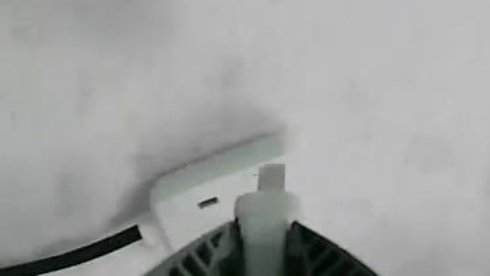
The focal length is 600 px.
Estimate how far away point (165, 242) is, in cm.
21.0
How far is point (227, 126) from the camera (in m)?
0.207
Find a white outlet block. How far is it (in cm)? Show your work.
Pixel: (193, 198)
Edge pixels: (157, 220), (284, 150)
Size in pixels = √((284 - 157)² + (220 - 150)²) = 145 px
True size ≈ 5.0 cm
Distance = focal length × true size / size in pixels = 600 × 5.0 / 145 = 20.7 cm
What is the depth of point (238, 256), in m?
0.120
